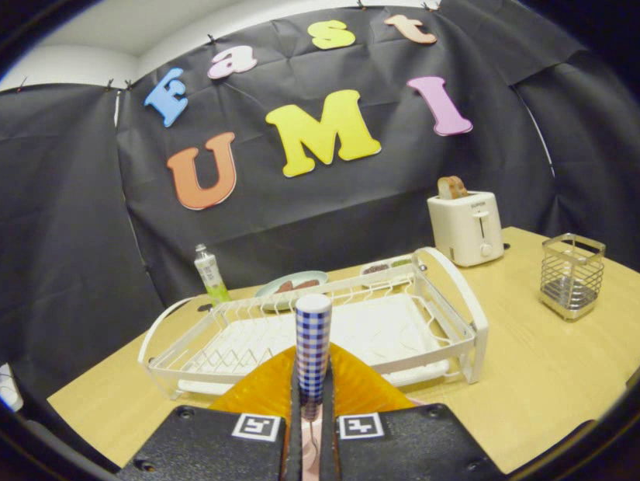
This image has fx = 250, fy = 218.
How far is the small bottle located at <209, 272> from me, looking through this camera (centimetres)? From where the picture was taken, the small bottle located at <209, 272> is about 60.0cm away.
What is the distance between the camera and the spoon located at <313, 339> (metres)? The spoon located at <313, 339> is at a depth of 0.089m.
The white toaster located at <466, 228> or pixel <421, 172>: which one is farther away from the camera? Of the white toaster located at <466, 228> and pixel <421, 172>, the more remote from the camera is pixel <421, 172>.
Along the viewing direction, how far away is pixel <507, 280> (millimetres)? Seen from the camera, pixel <507, 280> lies at a depth of 362mm.
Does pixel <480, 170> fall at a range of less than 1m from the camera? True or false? true
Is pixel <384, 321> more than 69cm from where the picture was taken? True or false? false
